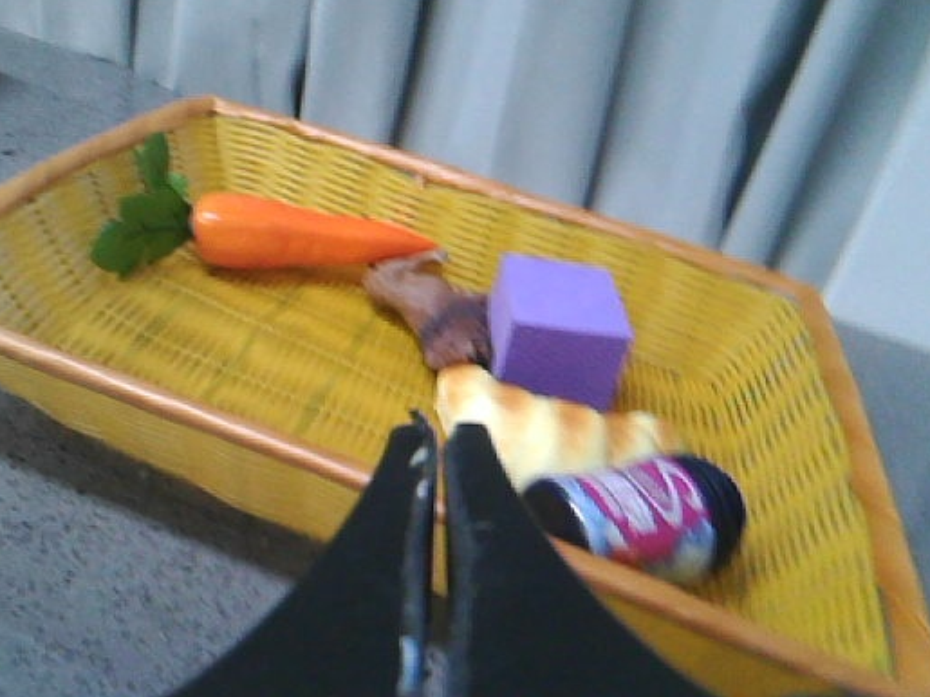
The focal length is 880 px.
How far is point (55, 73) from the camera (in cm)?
70.6
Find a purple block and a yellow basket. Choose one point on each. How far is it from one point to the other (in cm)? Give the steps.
Purple block: at (560, 327), depth ≈ 41.5 cm
Yellow basket: at (262, 387), depth ≈ 41.3 cm
Difference across the image ≈ 14.2 cm
Depth difference = 41.5 − 41.3 = 0.2 cm
Distance = √(difference across the image² + depth difference²) = √(14.2² + 0.2²) = 14.2 cm
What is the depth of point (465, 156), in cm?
69.4
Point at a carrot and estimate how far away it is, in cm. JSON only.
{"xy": [239, 230], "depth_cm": 47.4}
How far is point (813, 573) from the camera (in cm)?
33.3
